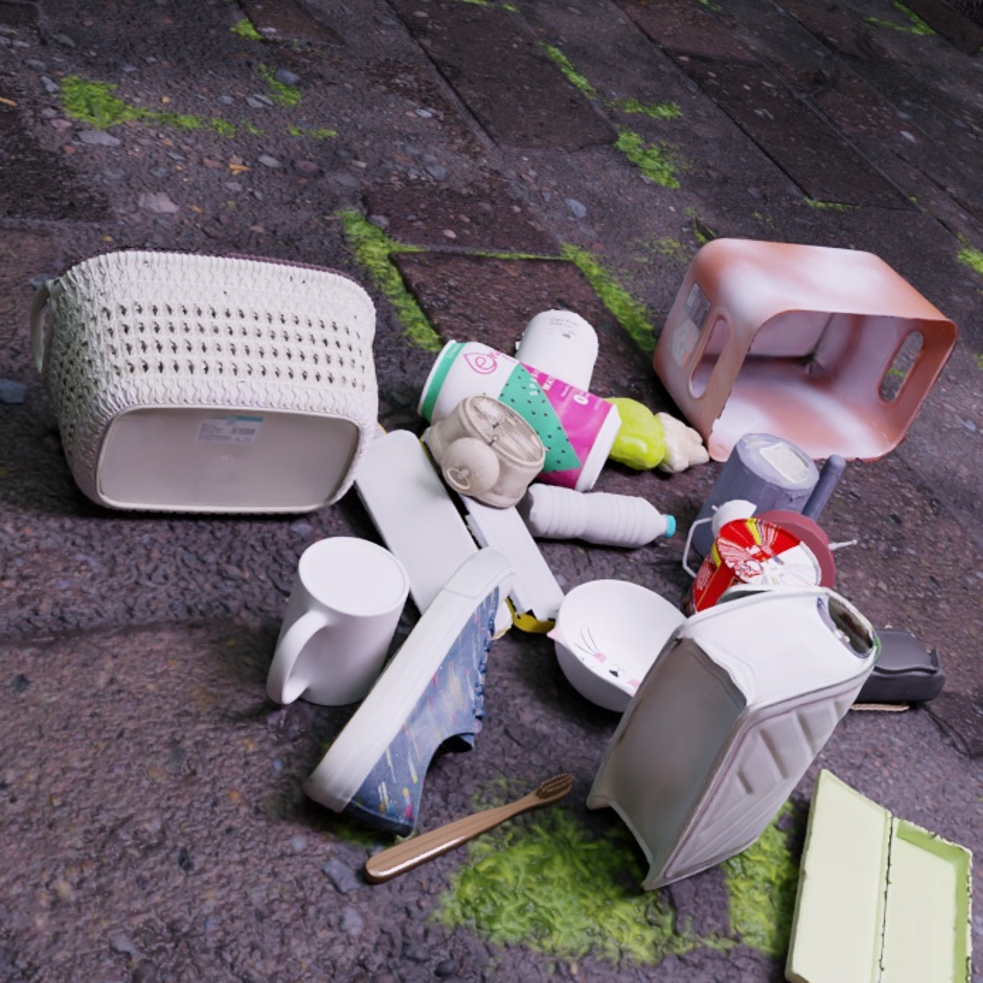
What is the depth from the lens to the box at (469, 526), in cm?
102.7
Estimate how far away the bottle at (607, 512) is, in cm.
111.1
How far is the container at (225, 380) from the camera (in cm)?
96.6
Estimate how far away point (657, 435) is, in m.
1.21
